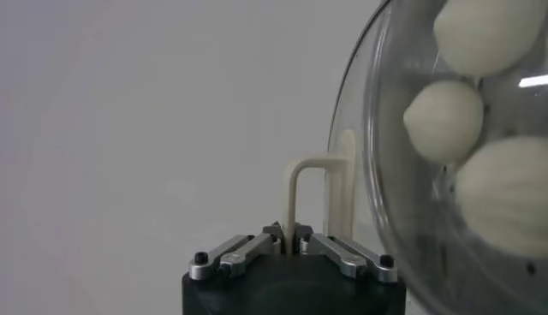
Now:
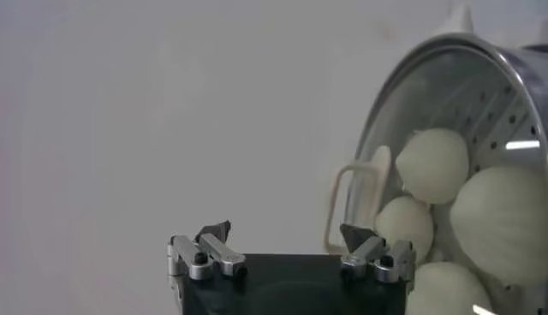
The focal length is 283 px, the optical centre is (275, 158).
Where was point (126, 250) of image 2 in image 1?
[114, 202]
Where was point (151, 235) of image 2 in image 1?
[139, 183]
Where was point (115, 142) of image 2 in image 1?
[76, 80]
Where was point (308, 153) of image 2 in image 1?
[307, 68]
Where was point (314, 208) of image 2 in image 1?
[319, 132]
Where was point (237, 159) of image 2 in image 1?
[224, 84]
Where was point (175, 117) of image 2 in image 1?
[144, 40]
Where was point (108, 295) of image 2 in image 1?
[104, 252]
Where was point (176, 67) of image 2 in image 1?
out of view
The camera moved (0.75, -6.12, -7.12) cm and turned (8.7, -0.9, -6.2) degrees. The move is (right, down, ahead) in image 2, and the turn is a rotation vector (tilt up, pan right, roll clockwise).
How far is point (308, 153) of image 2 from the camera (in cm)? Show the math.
In image 1: (307, 68)
Lens distortion: small
Without the rotation = (307, 68) rotated by (-8.7, 0.9, 6.2) degrees = (317, 117)
Parallax in y = 117 - 153 = -36 px
Pixels from centre = 117 - 158 = -41 px
Depth = (focal length * move down - pixels from centre * move ahead) / parallax = (283 * (-6.12) - (-41) * (-7.12)) / (-36) = (-1731.96 - 291.92) / (-36) = -2023.88 / (-36) = 56.2 cm
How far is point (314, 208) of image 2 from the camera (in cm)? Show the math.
In image 1: (319, 132)
Lens distortion: small
Without the rotation = (319, 132) rotated by (-8.7, 0.9, 6.2) degrees = (324, 180)
Parallax in y = 180 - 208 = -28 px
Pixels from centre = 180 - 158 = 22 px
Depth = (focal length * move down - pixels from centre * move ahead) / parallax = (283 * (-6.12) - 22 * (-7.12)) / (-28) = (-1731.96 - (-156.64)) / (-28) = -1575.32 / (-28) = 56.3 cm
